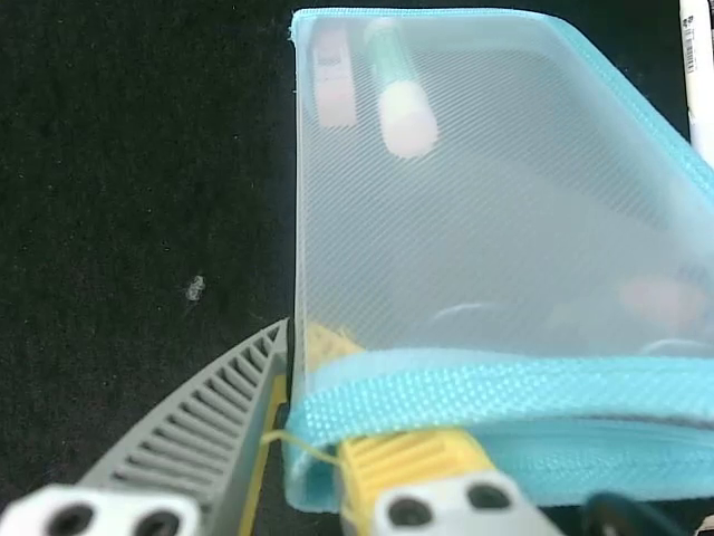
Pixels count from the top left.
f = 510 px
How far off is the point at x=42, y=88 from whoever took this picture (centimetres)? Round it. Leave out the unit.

25

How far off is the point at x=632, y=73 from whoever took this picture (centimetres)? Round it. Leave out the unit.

27

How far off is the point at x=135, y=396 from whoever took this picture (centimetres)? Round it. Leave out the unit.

25

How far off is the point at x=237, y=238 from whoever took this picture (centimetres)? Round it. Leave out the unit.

25

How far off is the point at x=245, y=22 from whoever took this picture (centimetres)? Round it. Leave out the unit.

25

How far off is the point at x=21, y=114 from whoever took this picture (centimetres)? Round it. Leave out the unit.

25

